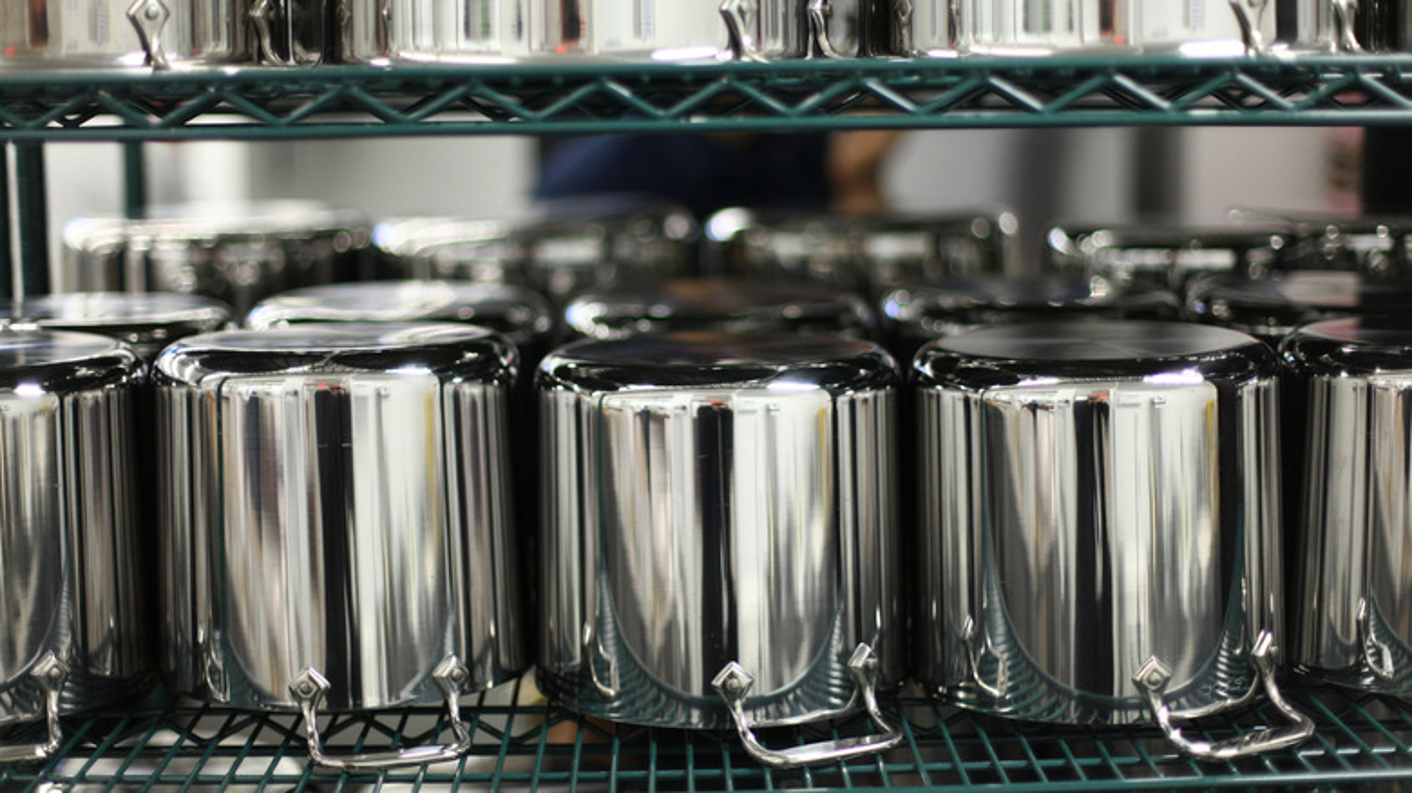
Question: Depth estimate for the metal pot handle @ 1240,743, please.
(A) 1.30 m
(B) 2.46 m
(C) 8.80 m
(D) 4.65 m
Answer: (A) 1.30 m

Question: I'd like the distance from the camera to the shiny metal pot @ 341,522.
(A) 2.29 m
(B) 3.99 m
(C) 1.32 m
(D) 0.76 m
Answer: (C) 1.32 m

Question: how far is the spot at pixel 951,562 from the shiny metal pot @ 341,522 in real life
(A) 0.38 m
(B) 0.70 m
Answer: (A) 0.38 m

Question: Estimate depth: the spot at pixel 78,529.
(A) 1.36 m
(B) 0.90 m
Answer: (A) 1.36 m

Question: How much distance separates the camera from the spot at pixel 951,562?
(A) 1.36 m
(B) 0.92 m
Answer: (A) 1.36 m

